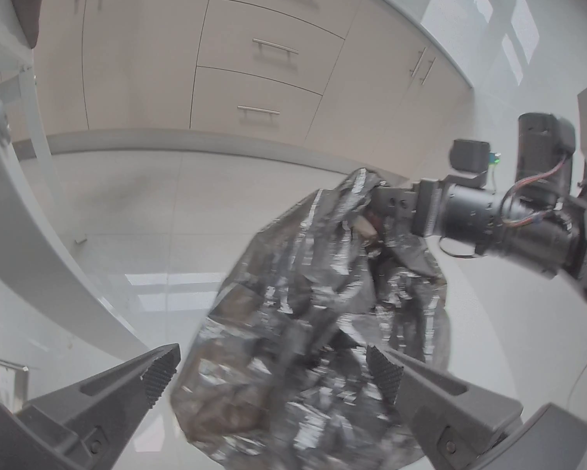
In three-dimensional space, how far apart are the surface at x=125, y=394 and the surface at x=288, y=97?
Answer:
roughly 82.7 cm
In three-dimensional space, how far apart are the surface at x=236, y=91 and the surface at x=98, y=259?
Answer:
roughly 64.9 cm
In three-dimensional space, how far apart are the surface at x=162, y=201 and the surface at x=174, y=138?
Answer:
roughly 33.9 cm
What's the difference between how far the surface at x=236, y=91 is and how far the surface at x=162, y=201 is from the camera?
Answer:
roughly 8.2 cm
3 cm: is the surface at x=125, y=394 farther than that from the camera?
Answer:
yes
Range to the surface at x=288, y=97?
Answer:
roughly 65.4 cm
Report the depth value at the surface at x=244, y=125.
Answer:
roughly 68.4 cm
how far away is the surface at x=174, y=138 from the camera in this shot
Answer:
roughly 66.8 cm
